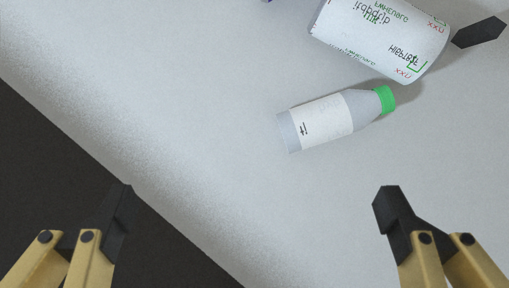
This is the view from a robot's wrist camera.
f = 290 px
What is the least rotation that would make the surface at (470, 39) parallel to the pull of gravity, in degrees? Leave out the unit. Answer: 0
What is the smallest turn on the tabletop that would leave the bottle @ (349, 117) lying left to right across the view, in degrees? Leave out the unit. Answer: 19
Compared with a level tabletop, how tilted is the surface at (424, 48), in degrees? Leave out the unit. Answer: 11
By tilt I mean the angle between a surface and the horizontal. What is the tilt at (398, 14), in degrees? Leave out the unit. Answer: 16
